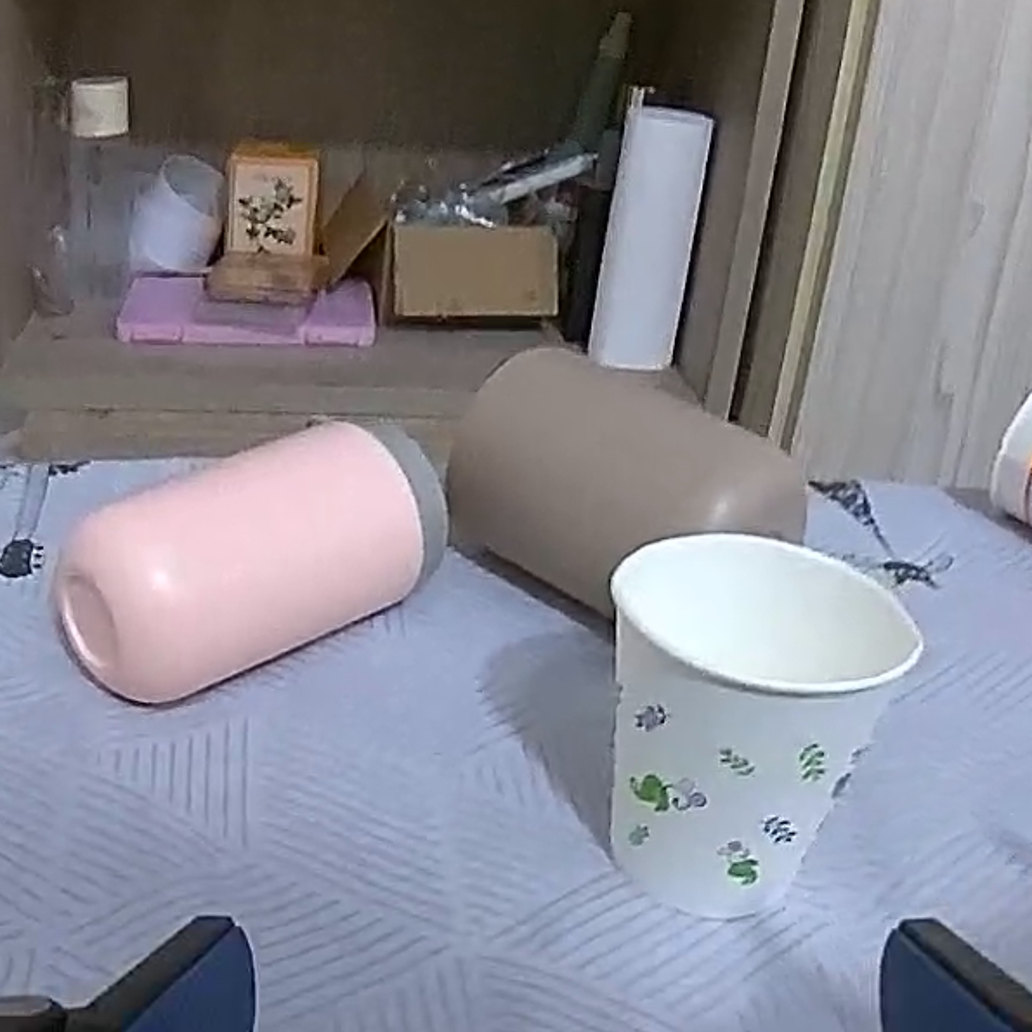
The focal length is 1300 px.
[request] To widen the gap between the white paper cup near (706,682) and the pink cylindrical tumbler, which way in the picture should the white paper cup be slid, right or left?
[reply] right
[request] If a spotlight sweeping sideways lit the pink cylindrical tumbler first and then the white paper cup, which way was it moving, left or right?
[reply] right
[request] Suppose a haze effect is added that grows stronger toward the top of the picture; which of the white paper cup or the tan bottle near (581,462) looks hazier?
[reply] the tan bottle
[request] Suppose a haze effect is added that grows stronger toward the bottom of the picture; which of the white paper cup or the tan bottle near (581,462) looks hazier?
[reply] the white paper cup
